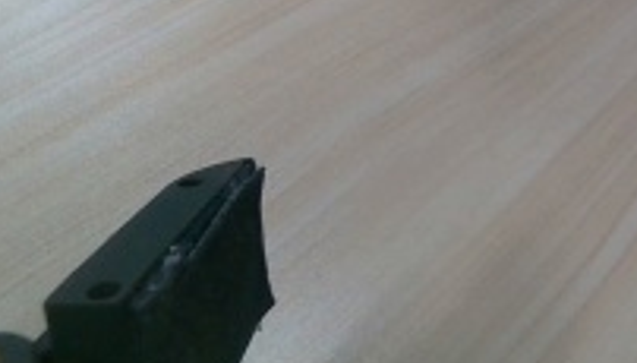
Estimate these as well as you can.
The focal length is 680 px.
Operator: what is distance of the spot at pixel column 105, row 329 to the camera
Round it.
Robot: about 7 cm
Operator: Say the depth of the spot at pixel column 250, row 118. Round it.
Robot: about 17 cm
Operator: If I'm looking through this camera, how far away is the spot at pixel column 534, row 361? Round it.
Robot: about 13 cm
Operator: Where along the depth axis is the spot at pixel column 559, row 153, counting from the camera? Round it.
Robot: about 16 cm
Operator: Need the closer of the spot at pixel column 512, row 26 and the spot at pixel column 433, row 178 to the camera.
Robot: the spot at pixel column 433, row 178
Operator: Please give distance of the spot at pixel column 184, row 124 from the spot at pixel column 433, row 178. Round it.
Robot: about 6 cm
